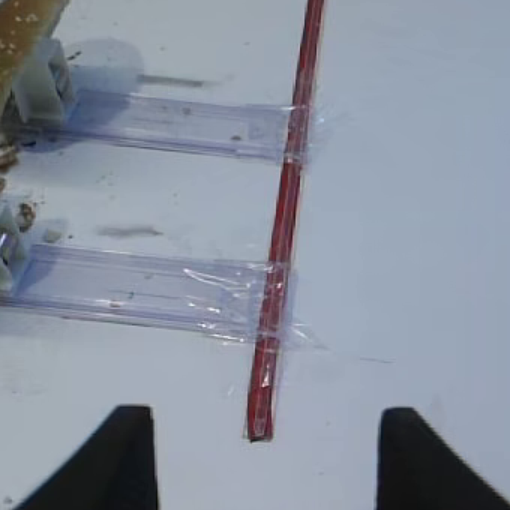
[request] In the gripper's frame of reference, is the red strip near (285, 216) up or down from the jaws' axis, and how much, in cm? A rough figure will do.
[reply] You'd move 4 cm down.
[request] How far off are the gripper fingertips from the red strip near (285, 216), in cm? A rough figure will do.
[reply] 25 cm in a straight line.
